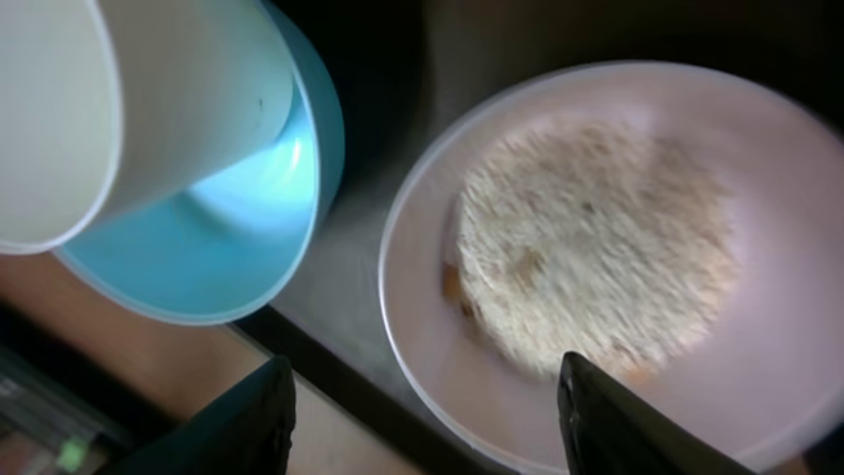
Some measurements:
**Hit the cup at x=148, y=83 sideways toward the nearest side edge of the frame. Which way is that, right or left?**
left

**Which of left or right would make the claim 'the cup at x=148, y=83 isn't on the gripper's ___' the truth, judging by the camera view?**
right

